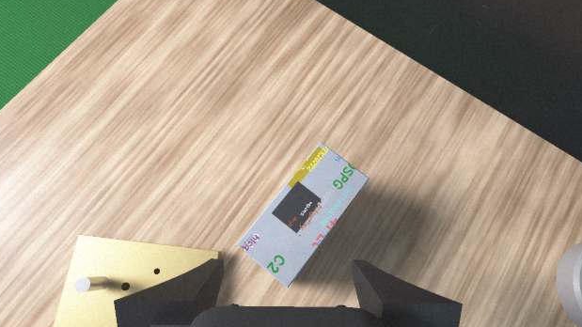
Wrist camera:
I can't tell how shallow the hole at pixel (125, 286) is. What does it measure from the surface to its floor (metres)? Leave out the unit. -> 0.010
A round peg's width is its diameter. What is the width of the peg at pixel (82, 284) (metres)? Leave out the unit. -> 0.011
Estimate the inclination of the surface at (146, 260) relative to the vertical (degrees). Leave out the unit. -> 90
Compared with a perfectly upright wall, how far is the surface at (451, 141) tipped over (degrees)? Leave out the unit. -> 90
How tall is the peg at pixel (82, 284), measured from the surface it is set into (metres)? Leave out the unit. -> 0.030
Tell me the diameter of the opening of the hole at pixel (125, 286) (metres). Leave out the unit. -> 0.007
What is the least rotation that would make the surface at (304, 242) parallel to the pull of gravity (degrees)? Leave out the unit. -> 90
